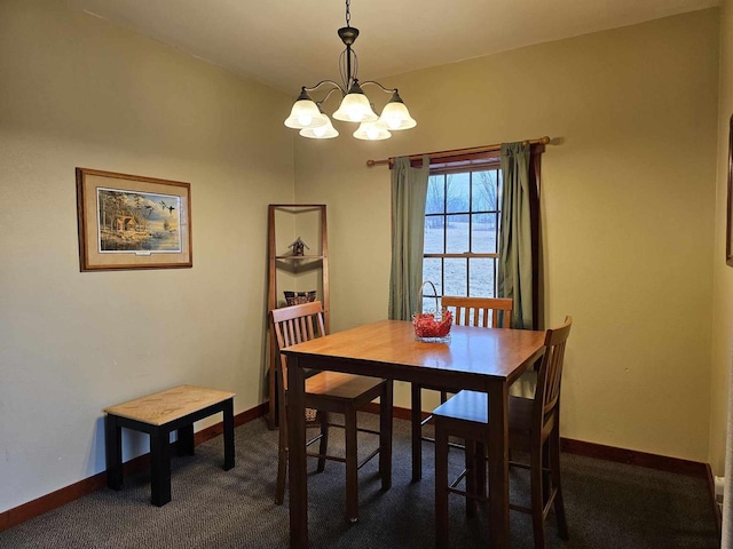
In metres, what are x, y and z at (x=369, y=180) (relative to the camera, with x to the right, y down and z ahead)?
(0.02, -0.73, 3.73)

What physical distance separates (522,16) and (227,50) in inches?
71.8

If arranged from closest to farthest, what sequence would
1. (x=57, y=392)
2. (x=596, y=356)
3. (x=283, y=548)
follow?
(x=283, y=548) → (x=57, y=392) → (x=596, y=356)

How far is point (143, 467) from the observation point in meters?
2.90

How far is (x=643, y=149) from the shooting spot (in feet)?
9.18

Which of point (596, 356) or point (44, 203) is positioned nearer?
point (44, 203)

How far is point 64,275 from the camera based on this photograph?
98.8 inches

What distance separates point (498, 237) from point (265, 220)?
5.82 feet

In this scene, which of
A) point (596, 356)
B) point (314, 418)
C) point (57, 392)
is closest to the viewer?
point (57, 392)

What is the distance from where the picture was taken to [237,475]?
9.16 ft

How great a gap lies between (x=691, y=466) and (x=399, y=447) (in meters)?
1.67

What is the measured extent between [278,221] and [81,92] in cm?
167

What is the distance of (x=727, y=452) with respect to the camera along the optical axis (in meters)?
1.00

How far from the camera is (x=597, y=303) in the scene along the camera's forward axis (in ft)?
9.71

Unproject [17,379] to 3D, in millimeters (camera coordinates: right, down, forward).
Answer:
(-1677, 504, 2336)

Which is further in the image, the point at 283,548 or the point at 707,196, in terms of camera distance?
the point at 707,196

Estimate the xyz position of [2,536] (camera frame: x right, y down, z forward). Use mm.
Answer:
(-1661, 1201, 2219)

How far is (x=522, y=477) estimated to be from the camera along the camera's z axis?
2.73 m

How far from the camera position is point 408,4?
2.57 meters

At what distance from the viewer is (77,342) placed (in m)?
2.58

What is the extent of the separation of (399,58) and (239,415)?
110 inches

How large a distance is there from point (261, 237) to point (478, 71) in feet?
6.47

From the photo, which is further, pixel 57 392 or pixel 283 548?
pixel 57 392
